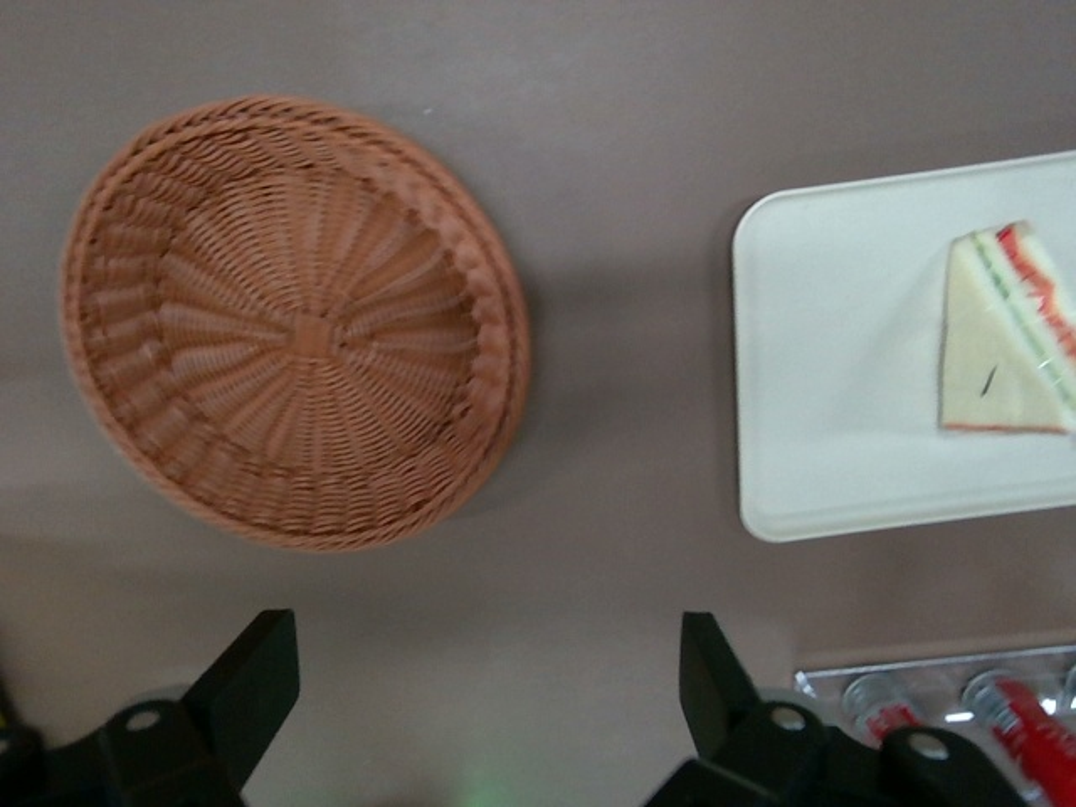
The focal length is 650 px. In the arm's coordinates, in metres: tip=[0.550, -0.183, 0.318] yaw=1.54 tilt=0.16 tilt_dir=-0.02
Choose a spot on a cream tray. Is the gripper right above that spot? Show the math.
Cream tray: at (789, 370)
Where the gripper would land: (519, 363)
Gap right in the image ~ 0.194 m
Gap up in the image ~ -0.024 m
Image right, in the arm's axes = (cos(yaw), sin(yaw)) = (cos(1.54), sin(1.54)) = (0.031, 1.000)
Image up, in the arm's axes = (-sin(yaw), cos(yaw)) = (-1.000, 0.031)
Move = gap right * image right + gap up * image up = 0.194 * (0.031, 1.000) + (-0.024) * (-1.000, 0.031) = (0.030, 0.193) m
Goal = tip + move = (0.550, -0.183) + (0.030, 0.193) = (0.580, 0.010) m
Length of the move = sqrt(0.030**2 + 0.193**2) = 0.195 m
Lined up (within 0.02 m)? 0.195 >= 0.02, so no
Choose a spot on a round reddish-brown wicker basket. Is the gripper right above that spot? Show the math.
Round reddish-brown wicker basket: at (296, 321)
Where the gripper would land: (519, 363)
Gap right in the image ~ -0.154 m
Gap up in the image ~ 0.018 m
Image right, in the arm's axes = (cos(yaw), sin(yaw)) = (cos(1.54), sin(1.54)) = (0.031, 1.000)
Image up, in the arm's axes = (-sin(yaw), cos(yaw)) = (-1.000, 0.031)
Move = gap right * image right + gap up * image up = -0.154 * (0.031, 1.000) + 0.018 * (-1.000, 0.031) = (-0.023, -0.153) m
Goal = tip + move = (0.550, -0.183) + (-0.023, -0.153) = (0.527, -0.336) m
Length of the move = sqrt((-0.023)**2 + (-0.153)**2) = 0.155 m
Lined up (within 0.02 m)? 0.155 >= 0.02, so no
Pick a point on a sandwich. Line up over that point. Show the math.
Sandwich: at (999, 335)
Where the gripper would land: (519, 363)
Gap right in the image ~ 0.325 m
Gap up in the image ~ 0.007 m
Image right, in the arm's axes = (cos(yaw), sin(yaw)) = (cos(1.54), sin(1.54)) = (0.031, 1.000)
Image up, in the arm's axes = (-sin(yaw), cos(yaw)) = (-1.000, 0.031)
Move = gap right * image right + gap up * image up = 0.325 * (0.031, 1.000) + 0.007 * (-1.000, 0.031) = (0.003, 0.325) m
Goal = tip + move = (0.550, -0.183) + (0.003, 0.325) = (0.553, 0.142) m
Length of the move = sqrt(0.003**2 + 0.325**2) = 0.325 m
Lined up before moving (within 0.02 m)? 0.325 >= 0.02, so no
